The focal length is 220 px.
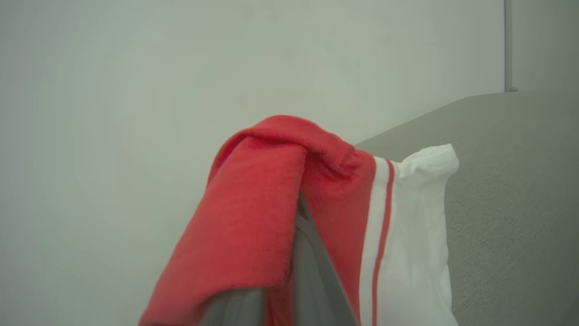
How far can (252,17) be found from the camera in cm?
53.5

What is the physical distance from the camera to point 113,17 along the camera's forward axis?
17.18 inches

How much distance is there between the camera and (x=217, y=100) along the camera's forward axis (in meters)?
0.57

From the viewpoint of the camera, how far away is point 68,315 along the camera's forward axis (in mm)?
550

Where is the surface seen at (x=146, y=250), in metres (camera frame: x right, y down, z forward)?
(-0.405, 0.193, 0.597)

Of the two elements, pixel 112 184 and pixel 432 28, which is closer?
pixel 112 184

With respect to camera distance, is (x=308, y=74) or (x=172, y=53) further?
(x=308, y=74)

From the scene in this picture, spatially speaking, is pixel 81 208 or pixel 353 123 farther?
pixel 353 123

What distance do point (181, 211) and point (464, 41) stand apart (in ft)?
4.03

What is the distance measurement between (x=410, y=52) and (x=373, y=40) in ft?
0.61

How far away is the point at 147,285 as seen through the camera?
0.62 meters

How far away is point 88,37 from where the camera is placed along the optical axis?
42.9cm

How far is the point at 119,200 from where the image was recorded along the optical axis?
0.54 metres

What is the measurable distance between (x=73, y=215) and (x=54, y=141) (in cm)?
17.9

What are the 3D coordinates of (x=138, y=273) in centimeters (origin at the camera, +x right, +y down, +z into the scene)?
(-43.6, 26.1, 60.3)

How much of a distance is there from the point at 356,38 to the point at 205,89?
479 mm

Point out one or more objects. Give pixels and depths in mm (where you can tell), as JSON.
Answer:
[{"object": "seat", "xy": [510, 181], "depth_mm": 369}, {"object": "clothing", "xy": [253, 218]}]

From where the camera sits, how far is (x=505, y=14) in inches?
28.16
